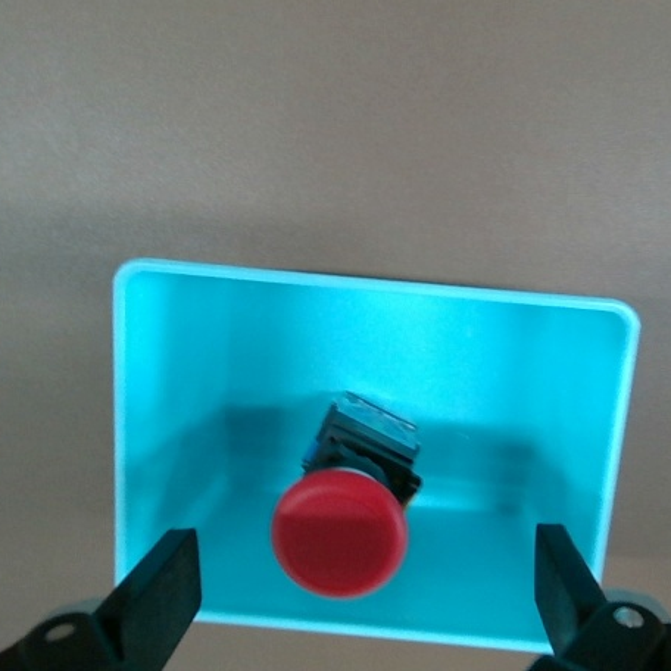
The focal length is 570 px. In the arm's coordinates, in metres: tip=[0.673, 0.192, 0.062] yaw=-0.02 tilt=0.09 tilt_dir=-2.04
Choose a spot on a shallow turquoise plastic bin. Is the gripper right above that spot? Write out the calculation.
Shallow turquoise plastic bin: at (233, 358)
Spot straight below the gripper: (370, 539)
Offset right in the image ≈ -0.061 m
Offset up in the image ≈ 0.038 m
Image right, in the arm's axes = (cos(yaw), sin(yaw)) = (cos(-0.02), sin(-0.02)) = (1.000, -0.020)
Image up, in the arm's axes = (-sin(yaw), cos(yaw)) = (0.020, 1.000)
Move = offset right × image right + offset up × image up = -0.061 × (1.000, -0.020) + 0.038 × (0.020, 1.000) = (-0.060, 0.039) m
New position = tip + move = (0.673, 0.192) + (-0.060, 0.039) = (0.613, 0.231) m
Distance to move = √((-0.060)² + 0.039²) = 0.072 m
Lined up (within 0.02 m)? 0.072 ≥ 0.02, so no
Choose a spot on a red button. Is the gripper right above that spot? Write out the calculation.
Red button: at (337, 527)
Spot straight below the gripper: (370, 539)
Offset right in the image ≈ -0.008 m
Offset up in the image ≈ 0.008 m
Image right, in the arm's axes = (cos(yaw), sin(yaw)) = (cos(-0.02), sin(-0.02)) = (1.000, -0.020)
Image up, in the arm's axes = (-sin(yaw), cos(yaw)) = (0.020, 1.000)
Move = offset right × image right + offset up × image up = -0.008 × (1.000, -0.020) + 0.008 × (0.020, 1.000) = (-0.008, 0.008) m
New position = tip + move = (0.673, 0.192) + (-0.008, 0.008) = (0.665, 0.200) m
Distance to move = √((-0.008)² + 0.008²) = 0.011 m
Lined up (within 0.02 m)? 0.011 < 0.02, so yes
